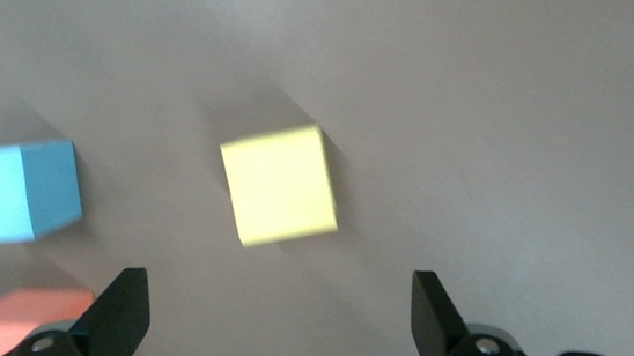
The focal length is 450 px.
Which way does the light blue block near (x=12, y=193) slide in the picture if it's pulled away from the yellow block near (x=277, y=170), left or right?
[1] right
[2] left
[2]
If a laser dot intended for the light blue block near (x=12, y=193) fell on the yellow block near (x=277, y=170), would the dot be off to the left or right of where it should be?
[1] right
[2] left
[1]
